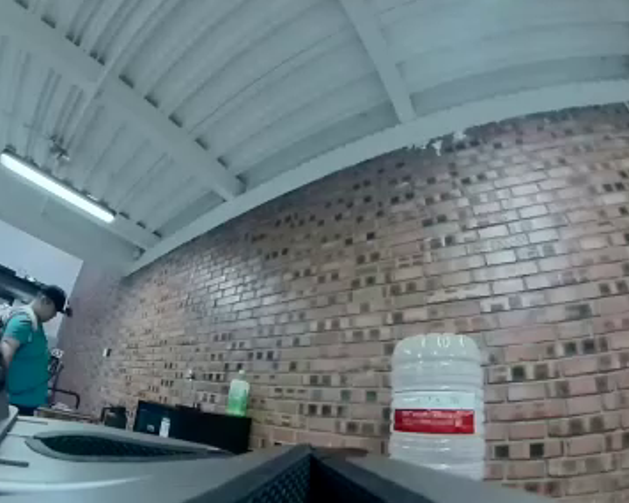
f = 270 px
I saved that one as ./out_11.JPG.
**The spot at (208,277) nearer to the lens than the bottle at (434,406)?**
No.

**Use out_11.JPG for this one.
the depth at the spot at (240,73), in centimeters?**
162.5 cm.

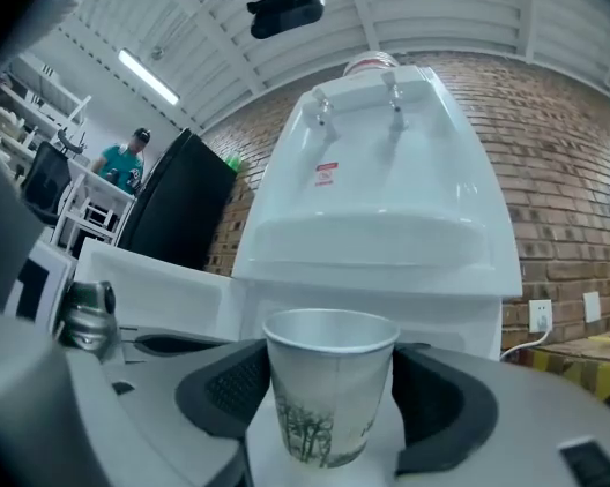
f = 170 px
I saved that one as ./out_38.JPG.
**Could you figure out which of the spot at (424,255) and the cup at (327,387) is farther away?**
The spot at (424,255).

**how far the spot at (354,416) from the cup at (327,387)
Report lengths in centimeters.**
2.4 cm.

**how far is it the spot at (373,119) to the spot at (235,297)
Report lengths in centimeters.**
35.4 cm.

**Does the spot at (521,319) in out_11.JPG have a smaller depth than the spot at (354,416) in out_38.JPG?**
No.

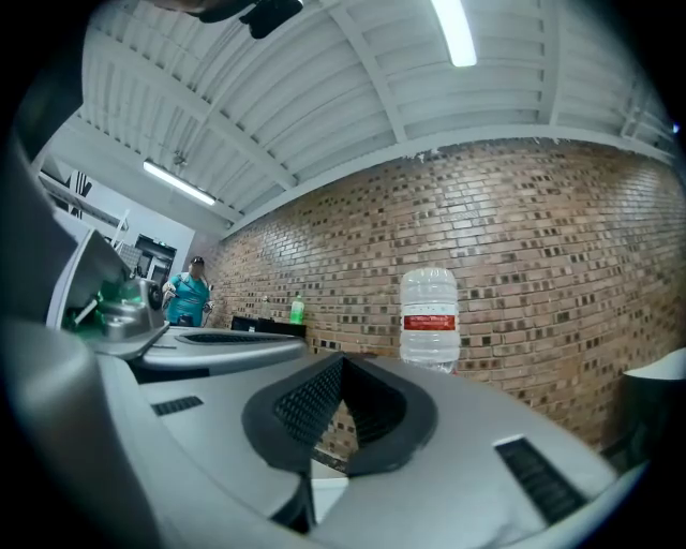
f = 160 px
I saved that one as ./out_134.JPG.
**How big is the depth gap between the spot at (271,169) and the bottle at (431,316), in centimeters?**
119.5 cm.

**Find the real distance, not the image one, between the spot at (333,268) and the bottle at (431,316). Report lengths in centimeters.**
79.0 cm.

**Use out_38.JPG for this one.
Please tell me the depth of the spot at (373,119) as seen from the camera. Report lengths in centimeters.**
25.4 cm.

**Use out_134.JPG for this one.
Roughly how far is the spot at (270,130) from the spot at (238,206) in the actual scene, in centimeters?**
169.8 cm.

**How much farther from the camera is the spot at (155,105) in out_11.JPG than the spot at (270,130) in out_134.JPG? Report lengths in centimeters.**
40.0 cm.

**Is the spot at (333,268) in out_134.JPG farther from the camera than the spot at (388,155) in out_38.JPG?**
Yes.

